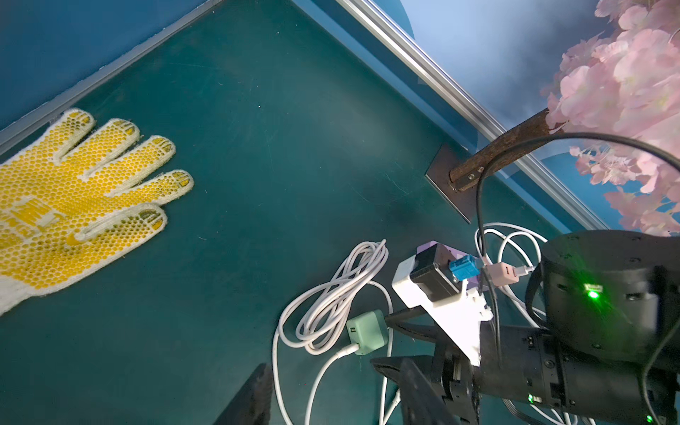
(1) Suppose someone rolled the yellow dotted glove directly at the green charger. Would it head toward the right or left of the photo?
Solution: right
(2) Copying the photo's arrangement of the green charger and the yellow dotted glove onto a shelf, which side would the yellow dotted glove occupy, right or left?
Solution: left
